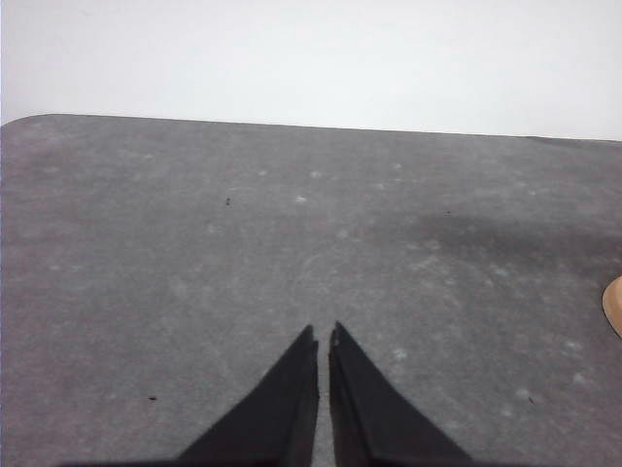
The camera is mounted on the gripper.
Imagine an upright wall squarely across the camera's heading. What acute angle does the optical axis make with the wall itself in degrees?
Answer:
60
